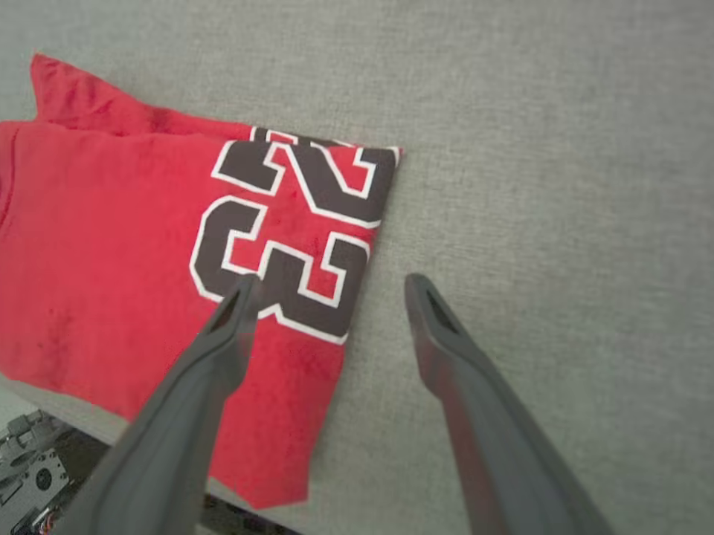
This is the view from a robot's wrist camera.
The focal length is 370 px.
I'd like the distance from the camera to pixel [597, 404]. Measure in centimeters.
14.2 centimeters
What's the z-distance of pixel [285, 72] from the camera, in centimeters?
18.8 centimeters
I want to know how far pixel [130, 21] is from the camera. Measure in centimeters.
22.3 centimeters
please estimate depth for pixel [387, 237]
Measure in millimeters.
163 millimeters
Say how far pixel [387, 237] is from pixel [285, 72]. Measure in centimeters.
10.7 centimeters
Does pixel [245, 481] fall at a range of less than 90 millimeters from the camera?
No
